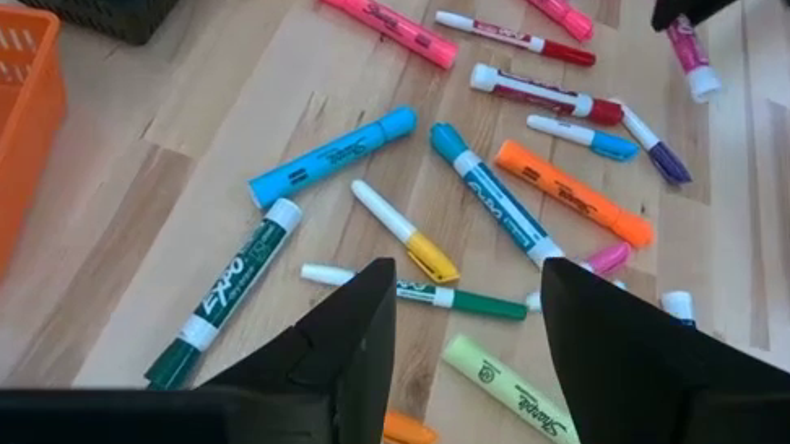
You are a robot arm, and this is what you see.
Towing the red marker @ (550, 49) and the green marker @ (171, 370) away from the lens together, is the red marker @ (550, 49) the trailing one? no
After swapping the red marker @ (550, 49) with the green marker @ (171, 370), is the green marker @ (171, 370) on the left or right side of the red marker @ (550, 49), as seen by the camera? right
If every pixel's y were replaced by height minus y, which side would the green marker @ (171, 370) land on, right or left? left
